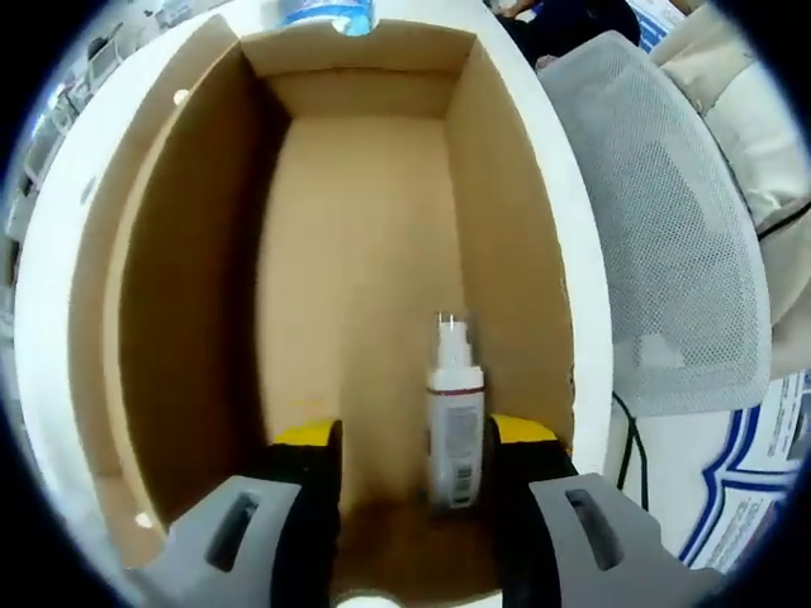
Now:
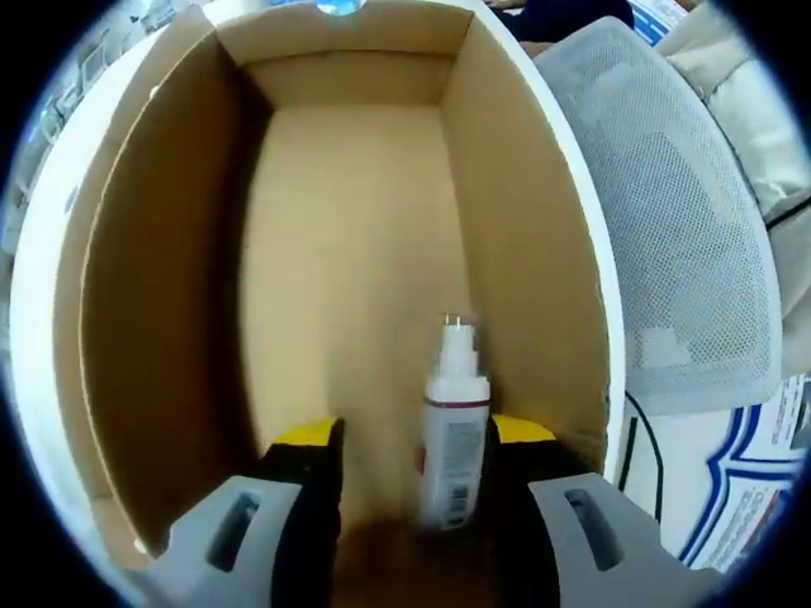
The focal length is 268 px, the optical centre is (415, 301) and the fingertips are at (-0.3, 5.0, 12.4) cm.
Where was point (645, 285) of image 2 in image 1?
[640, 291]
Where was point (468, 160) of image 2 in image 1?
[466, 173]
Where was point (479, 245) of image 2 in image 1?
[473, 250]
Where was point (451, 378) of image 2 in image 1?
[449, 368]
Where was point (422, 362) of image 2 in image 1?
[423, 356]
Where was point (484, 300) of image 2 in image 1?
[477, 300]
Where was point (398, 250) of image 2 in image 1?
[402, 254]
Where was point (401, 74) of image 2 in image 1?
[409, 90]
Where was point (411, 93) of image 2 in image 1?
[418, 107]
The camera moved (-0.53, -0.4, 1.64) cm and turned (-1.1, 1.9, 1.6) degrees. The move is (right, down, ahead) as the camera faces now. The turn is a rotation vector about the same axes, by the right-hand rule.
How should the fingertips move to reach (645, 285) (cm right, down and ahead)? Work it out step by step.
Match in image 1: (640, 291)
Lens distortion: too large to triangulate
Depth ≈ 17.5 cm
Right of the camera ≈ 20.7 cm
Down from the camera ≈ -1.5 cm
From the fingertips = (right, down, depth) - fingertips = (20.7, -1.5, 17.5) - (-0.3, 5.0, 12.4) = (21.0, -6.5, 5.1) cm
Would closing now pinch that exact spot? no
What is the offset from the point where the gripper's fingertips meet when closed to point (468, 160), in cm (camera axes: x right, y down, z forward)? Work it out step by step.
Match in image 1: (466, 173)
Lens distortion: too large to triangulate
Depth ≈ 13.1 cm
Right of the camera ≈ 2.9 cm
Down from the camera ≈ -7.8 cm
From the fingertips = (right, down, depth) - fingertips = (2.9, -7.8, 13.1) - (-0.3, 5.0, 12.4) = (3.2, -12.8, 0.7) cm
Would closing now pinch that exact spot? no
